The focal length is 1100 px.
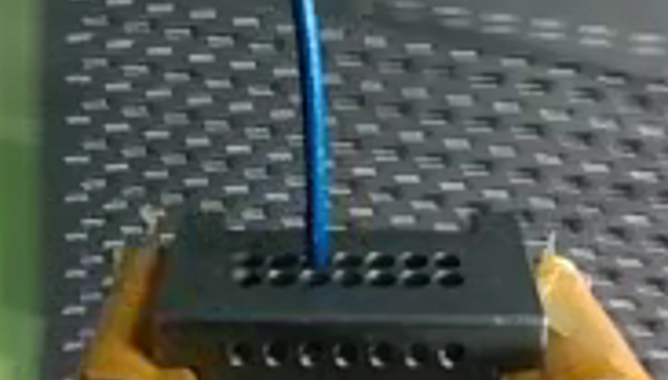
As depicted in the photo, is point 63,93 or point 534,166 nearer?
point 534,166

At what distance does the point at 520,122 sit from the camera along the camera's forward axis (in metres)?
0.474

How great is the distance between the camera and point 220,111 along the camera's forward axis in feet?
1.648

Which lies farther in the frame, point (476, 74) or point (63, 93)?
point (63, 93)

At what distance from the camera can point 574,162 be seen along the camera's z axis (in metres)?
0.474

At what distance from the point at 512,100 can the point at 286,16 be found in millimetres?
105

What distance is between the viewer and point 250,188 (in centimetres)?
51.1

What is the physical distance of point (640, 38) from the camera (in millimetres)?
451

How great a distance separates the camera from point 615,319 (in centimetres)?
49.3

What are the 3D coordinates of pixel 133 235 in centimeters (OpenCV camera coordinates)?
(-9.7, 2.2, 53.4)

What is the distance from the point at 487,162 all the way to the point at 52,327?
0.780 feet

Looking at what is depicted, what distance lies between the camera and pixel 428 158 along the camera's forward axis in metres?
0.488

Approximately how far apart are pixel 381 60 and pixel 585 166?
0.099 m

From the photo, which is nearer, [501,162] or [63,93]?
[501,162]

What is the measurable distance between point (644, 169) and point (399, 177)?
0.346 ft

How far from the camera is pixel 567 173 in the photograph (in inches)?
18.74

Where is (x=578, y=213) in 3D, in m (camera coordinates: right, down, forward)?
(0.107, 0.010, 0.481)
